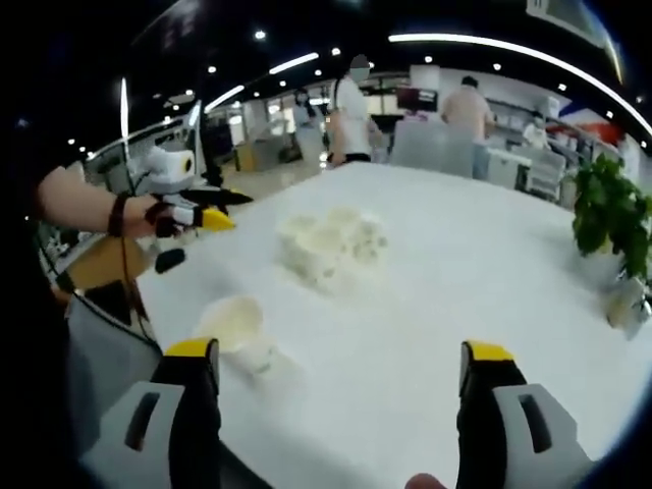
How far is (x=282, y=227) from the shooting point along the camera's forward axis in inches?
14.70

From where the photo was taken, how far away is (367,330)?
0.276m

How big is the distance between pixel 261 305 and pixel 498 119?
528.7cm

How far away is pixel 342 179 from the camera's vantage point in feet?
2.926

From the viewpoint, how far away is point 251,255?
1.489 ft

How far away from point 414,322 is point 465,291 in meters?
0.115

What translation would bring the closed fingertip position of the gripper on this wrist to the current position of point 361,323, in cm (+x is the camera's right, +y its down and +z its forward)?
(2.2, 5.0, 15.9)

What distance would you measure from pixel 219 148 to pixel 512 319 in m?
6.555

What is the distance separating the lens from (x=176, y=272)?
0.416 meters

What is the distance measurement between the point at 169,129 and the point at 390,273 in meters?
6.888

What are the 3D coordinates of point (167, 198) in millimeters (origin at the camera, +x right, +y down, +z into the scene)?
(-247, -73, 238)

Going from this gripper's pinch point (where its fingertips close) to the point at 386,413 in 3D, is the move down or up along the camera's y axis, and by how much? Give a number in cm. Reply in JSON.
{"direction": "down", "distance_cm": 12.1}

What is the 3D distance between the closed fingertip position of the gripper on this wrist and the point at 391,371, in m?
0.141

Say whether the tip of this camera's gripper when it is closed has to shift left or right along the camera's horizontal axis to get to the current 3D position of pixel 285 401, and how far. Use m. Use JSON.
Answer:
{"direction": "left", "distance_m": 0.069}

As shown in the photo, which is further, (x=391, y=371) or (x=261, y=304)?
(x=261, y=304)

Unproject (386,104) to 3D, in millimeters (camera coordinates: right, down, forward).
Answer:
(1319, -3810, 4726)

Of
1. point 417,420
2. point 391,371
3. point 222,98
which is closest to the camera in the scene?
point 417,420

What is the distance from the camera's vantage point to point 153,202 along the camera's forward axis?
9.17 inches

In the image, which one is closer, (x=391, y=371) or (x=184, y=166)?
(x=391, y=371)

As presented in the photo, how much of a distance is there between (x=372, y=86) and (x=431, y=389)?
639.2 centimetres

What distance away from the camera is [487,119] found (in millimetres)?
1598

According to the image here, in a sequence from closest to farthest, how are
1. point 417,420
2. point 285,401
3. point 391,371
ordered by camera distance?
1. point 417,420
2. point 285,401
3. point 391,371

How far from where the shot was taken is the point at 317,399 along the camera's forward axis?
0.197 meters

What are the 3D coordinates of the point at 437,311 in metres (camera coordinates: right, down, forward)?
(0.149, 0.094, 0.288)

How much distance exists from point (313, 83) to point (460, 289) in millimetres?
6634

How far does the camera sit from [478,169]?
1889 mm
